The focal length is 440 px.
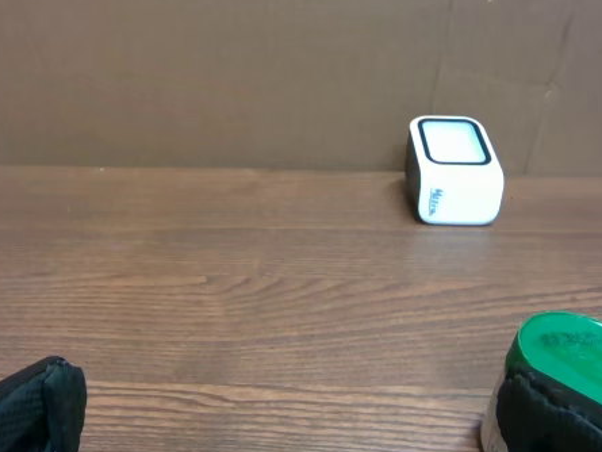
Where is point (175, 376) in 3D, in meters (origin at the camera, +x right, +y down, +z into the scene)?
(-0.088, 0.106, 0.304)

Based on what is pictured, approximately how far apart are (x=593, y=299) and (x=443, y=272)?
128 millimetres

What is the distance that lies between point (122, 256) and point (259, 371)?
7.99 inches

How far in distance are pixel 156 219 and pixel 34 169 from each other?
25.2cm

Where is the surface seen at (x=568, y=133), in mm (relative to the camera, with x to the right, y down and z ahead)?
(364, -126, 606)

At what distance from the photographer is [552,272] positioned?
426mm

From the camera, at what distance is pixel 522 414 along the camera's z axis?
0.09 metres

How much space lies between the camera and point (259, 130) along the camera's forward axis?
627 mm

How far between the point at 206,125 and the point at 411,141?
0.29 m

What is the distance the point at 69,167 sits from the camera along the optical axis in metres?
0.62

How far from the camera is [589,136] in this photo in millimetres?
608

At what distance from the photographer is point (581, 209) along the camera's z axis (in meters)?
0.54

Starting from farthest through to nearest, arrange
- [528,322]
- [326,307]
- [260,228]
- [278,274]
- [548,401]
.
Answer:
[260,228], [278,274], [326,307], [528,322], [548,401]

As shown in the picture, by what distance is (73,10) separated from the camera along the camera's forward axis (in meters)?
0.56

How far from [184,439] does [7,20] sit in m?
0.60

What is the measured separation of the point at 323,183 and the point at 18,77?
0.46 m

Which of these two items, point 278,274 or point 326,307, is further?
point 278,274

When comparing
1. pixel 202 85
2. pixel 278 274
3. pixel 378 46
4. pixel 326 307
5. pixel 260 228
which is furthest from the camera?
pixel 202 85

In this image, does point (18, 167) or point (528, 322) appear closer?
point (528, 322)

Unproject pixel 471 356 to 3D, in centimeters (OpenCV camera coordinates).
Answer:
(12.7, 9.7, 33.1)

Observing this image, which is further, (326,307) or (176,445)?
(326,307)

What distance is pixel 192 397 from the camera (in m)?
0.29

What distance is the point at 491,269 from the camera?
42.7cm
